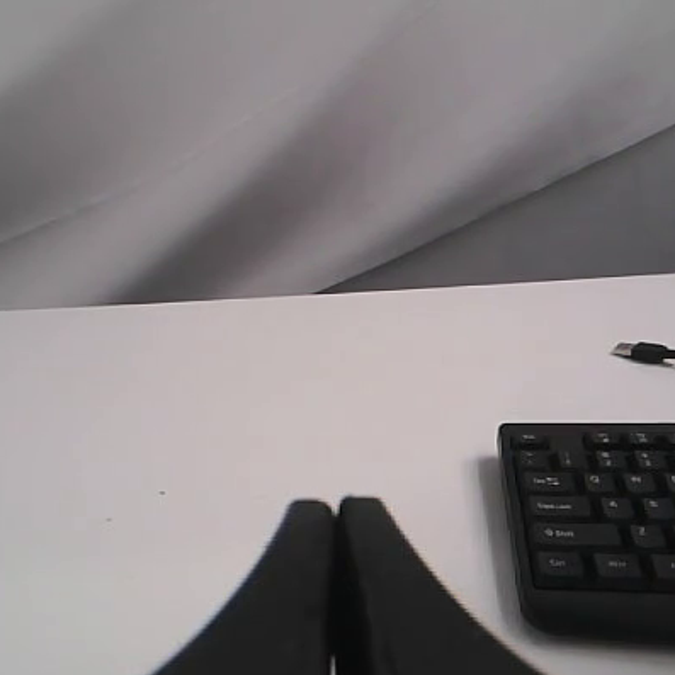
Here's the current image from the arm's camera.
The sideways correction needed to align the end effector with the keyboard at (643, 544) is 13.6 centimetres right.
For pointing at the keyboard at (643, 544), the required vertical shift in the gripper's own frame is down.
